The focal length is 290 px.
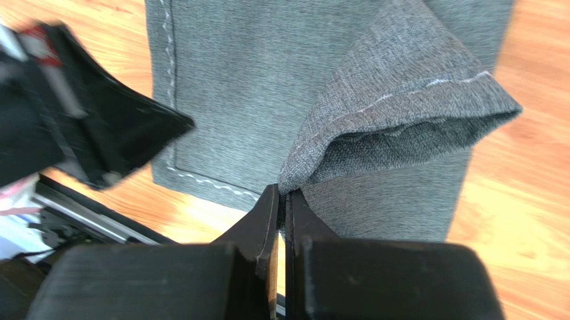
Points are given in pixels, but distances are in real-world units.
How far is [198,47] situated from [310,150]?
19.4 cm

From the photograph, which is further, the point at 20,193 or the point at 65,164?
the point at 20,193

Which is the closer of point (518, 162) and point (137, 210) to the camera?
point (518, 162)

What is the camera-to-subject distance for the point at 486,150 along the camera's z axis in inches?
8.90

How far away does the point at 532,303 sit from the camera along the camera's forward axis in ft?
0.835

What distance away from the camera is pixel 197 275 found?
3.2cm

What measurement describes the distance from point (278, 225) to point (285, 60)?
0.598 feet

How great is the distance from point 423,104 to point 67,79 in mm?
193

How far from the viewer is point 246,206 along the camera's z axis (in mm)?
316

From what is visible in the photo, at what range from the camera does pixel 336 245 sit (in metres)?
0.034

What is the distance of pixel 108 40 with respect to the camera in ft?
0.989

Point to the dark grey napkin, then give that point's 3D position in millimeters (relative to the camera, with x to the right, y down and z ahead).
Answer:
(234, 87), at (-45, -69, 275)

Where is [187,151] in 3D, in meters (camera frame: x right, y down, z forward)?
(-0.104, -0.009, 0.317)

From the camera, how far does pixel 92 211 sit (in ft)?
1.347

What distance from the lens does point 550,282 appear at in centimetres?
24.4

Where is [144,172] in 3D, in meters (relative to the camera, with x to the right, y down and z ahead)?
(-0.167, 0.016, 0.347)

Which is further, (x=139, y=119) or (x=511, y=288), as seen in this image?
(x=511, y=288)

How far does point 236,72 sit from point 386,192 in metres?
0.177
